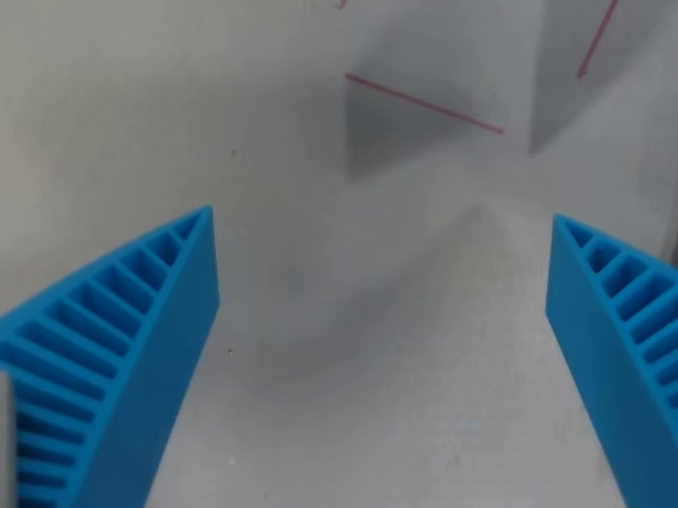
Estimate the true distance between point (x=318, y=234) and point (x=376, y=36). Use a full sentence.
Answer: Point (x=376, y=36) lies at a distance from point (x=318, y=234) of about 5.9 cm.
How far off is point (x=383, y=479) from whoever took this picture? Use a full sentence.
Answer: Point (x=383, y=479) has a depth from the camera of 28.2 cm.
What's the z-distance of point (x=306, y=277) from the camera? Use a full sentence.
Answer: Relative to the camera, point (x=306, y=277) sits at a depth of 25.1 cm.
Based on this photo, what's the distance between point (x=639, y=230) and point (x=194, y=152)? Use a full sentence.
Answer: Point (x=639, y=230) and point (x=194, y=152) are 12.8 cm apart.
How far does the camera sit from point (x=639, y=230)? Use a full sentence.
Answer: From the viewpoint of this photo, point (x=639, y=230) is 23.8 cm away.
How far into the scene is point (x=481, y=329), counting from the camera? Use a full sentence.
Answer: The estimated depth of point (x=481, y=329) from the camera is 25.5 cm.
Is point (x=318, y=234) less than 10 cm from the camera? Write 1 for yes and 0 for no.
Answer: 0
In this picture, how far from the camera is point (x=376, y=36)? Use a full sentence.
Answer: The camera is separated from point (x=376, y=36) by 21.8 cm.
